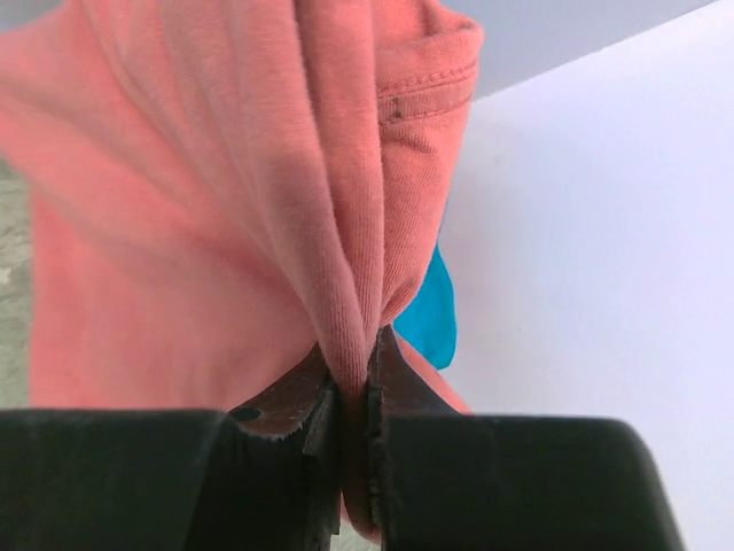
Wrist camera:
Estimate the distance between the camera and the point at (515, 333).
0.422 metres

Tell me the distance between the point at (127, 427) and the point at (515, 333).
0.419 metres

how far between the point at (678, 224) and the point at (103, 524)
0.383 metres

